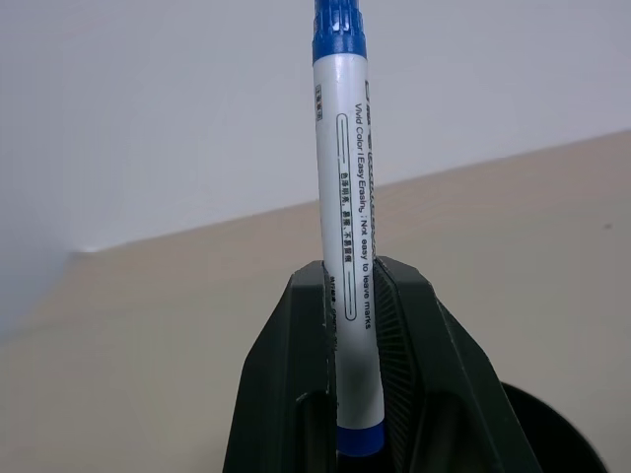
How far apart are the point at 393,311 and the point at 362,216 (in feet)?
0.09

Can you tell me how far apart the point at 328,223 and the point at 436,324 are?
0.123 ft

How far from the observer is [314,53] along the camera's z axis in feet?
0.31

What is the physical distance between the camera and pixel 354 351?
0.09 metres

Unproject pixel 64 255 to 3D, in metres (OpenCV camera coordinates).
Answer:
(-0.443, 0.030, 0.675)

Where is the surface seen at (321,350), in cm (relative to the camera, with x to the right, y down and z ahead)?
(0.1, 1.8, 6.3)

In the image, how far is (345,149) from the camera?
9.2 centimetres

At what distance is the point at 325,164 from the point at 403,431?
0.06m

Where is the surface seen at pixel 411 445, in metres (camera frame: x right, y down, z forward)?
(0.016, 0.035, 0.064)

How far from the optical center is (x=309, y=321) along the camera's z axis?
0.07 meters

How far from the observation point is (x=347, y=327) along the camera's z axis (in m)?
0.09

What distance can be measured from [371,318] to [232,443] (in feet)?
0.15

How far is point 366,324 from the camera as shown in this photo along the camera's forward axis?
0.302 ft

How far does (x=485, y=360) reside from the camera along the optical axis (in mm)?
64

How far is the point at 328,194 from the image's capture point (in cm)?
9.4

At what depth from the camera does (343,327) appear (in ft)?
0.30
